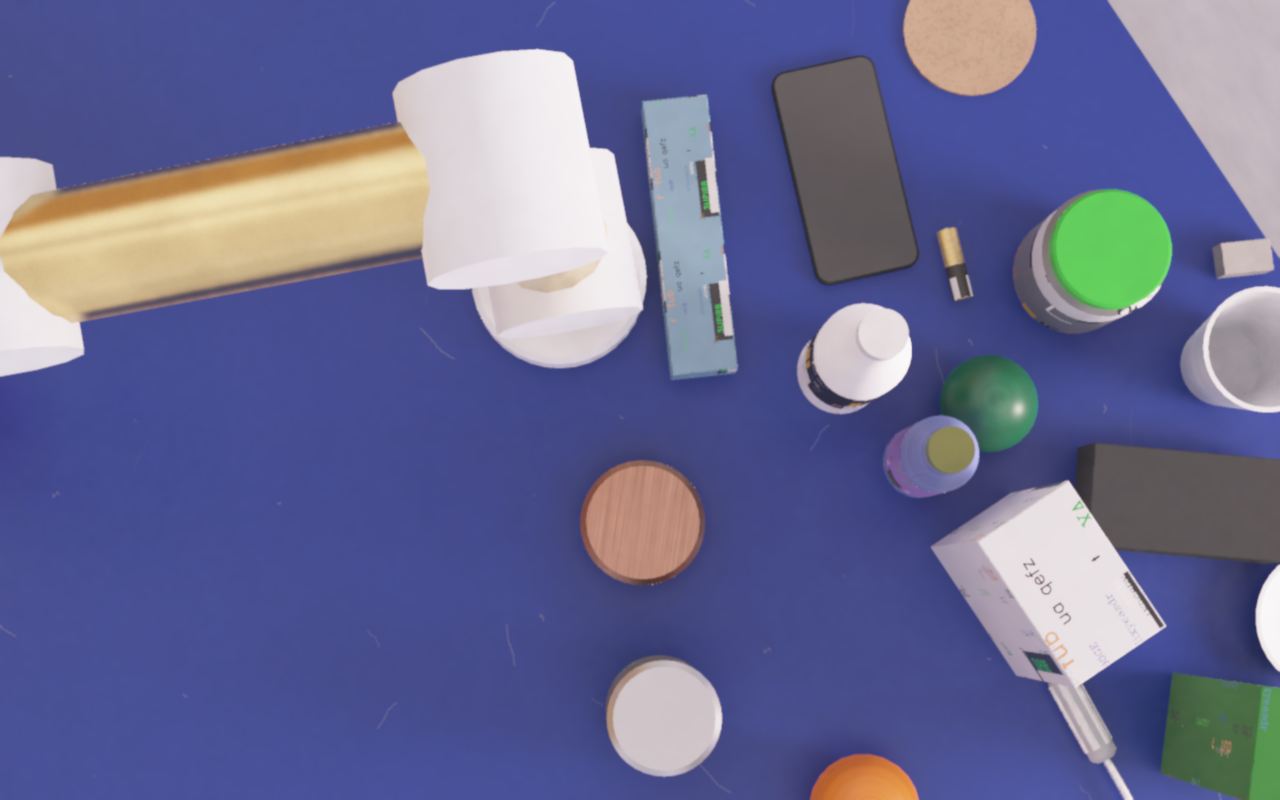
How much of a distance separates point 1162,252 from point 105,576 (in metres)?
0.747

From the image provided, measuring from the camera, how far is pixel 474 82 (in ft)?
3.482

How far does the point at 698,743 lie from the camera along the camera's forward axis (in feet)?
4.615

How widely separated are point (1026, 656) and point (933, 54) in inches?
17.01

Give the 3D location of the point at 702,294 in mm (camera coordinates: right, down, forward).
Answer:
(43, -72, 1505)

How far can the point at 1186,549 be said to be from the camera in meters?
1.480

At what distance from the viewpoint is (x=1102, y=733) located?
1.503 metres

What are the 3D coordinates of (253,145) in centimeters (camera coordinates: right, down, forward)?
(-27.2, -17.9, 154.4)

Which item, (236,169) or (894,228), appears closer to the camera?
(236,169)

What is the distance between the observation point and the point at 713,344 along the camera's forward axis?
59.15 inches

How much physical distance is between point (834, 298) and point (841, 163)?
0.095 m

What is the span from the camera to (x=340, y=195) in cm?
108.2

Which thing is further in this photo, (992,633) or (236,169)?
(992,633)

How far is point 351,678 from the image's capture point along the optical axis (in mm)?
1514

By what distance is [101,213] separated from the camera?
1.105 m

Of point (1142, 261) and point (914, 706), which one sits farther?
point (914, 706)

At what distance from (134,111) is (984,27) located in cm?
60.3
